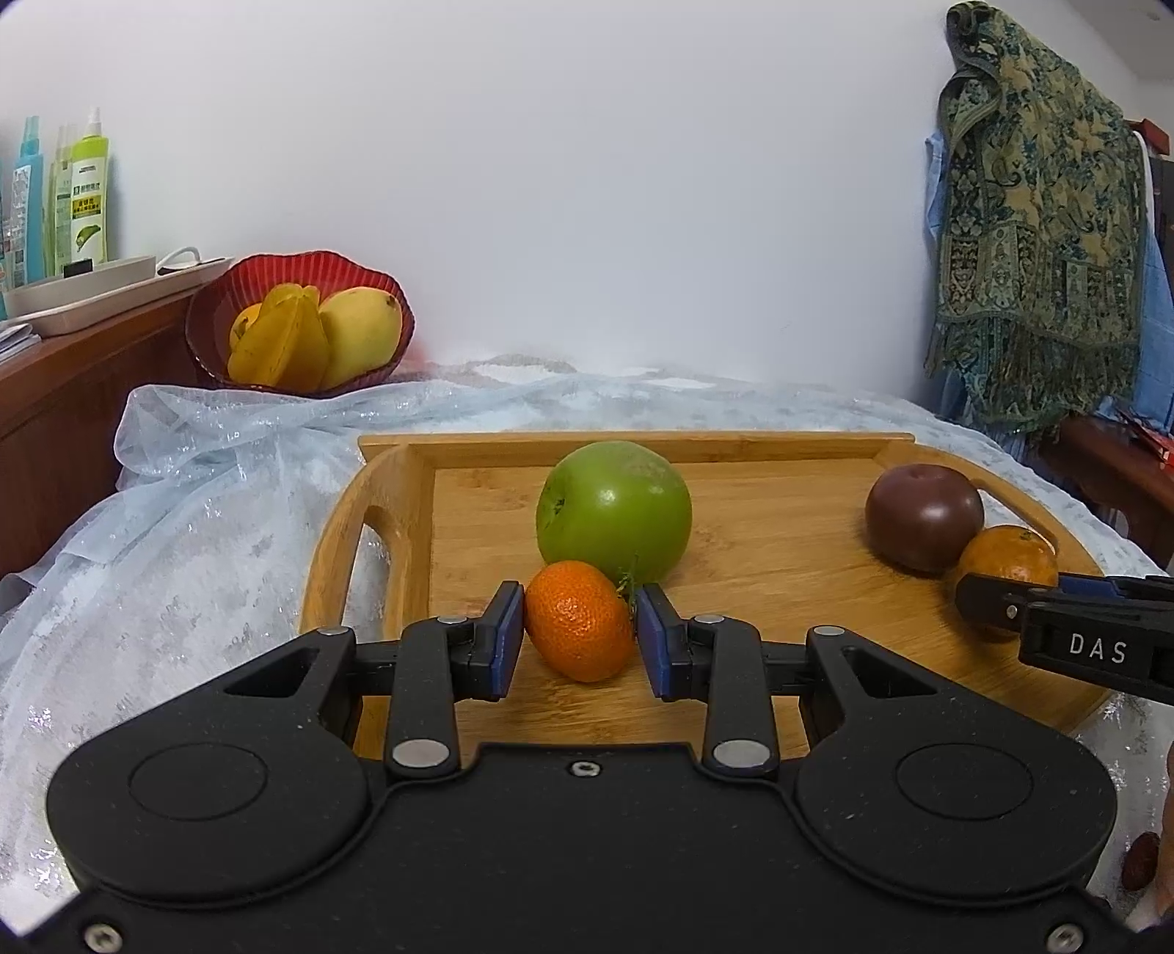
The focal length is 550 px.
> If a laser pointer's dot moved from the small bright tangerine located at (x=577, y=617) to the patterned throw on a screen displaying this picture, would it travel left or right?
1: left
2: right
2
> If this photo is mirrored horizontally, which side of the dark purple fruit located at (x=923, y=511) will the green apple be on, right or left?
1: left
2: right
2
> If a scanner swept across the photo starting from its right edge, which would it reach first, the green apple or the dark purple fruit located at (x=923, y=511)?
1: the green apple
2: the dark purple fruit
2
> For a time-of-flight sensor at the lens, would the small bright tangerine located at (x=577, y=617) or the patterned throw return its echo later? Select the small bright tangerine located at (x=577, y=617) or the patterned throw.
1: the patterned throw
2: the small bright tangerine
1
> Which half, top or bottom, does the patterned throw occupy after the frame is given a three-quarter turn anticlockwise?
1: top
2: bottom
2
